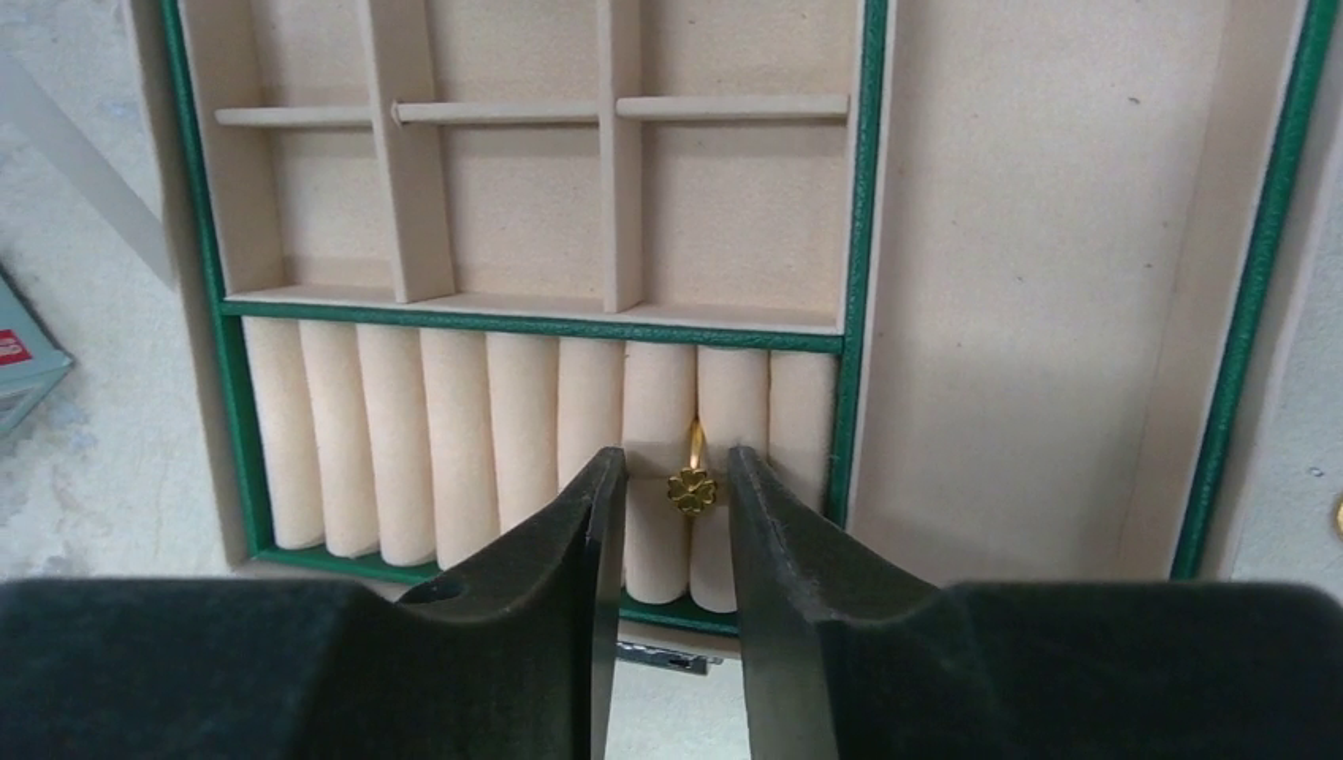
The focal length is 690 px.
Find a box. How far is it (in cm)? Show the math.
Pixel: (1042, 149)
Edge pixels: (182, 291), (1264, 291)
Size in pixels = 1264 - 182 = 1082 px
Actual size ≈ 21.8 cm
Distance = focal length × actual size / size in pixels = 690 × 21.8 / 1082 = 13.9 cm
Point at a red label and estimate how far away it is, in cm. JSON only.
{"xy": [16, 355], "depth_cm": 23.9}
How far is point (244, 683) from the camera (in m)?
0.031
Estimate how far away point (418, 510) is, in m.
0.168
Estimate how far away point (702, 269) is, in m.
0.150
